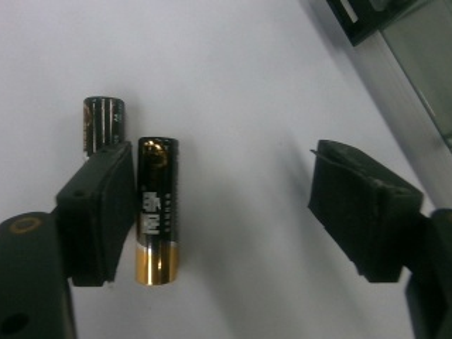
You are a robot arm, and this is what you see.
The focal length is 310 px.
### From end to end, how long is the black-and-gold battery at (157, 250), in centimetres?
4.9 centimetres.

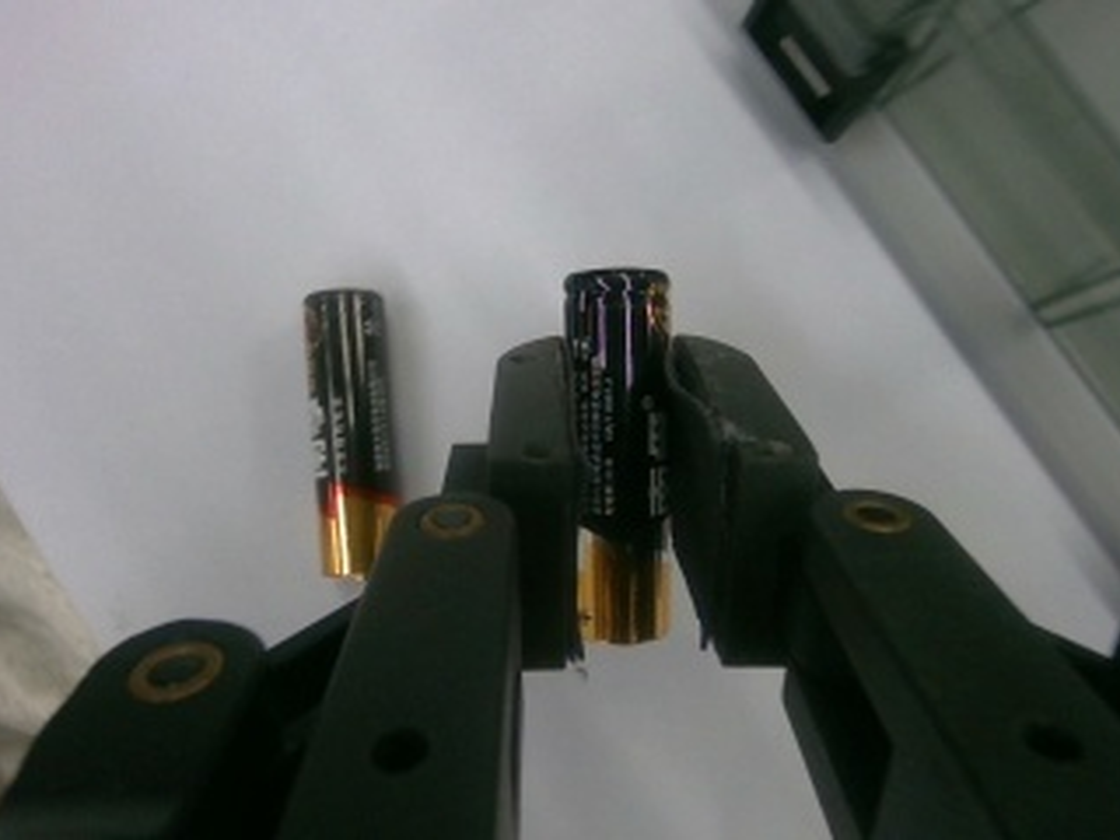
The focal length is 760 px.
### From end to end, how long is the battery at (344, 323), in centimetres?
4.9 centimetres.

